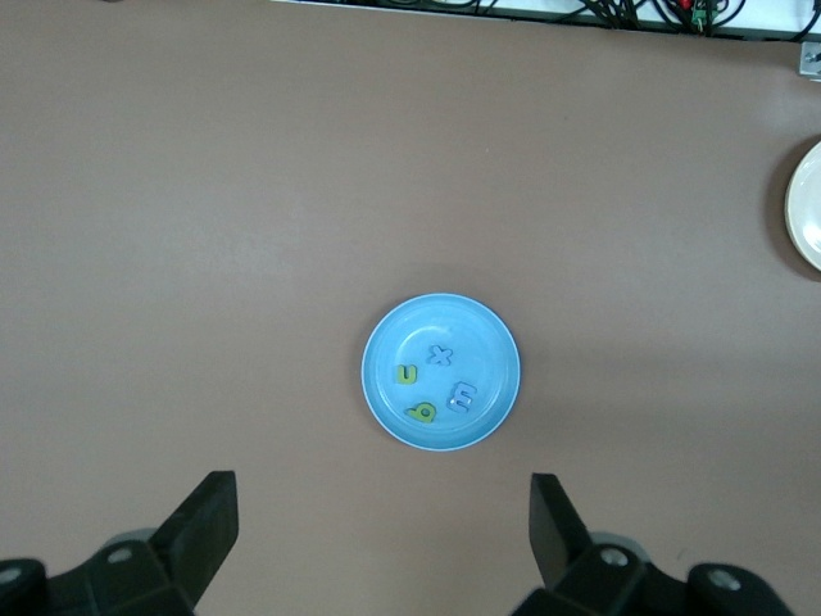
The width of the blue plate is 7.9in.
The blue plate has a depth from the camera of 25.3in.
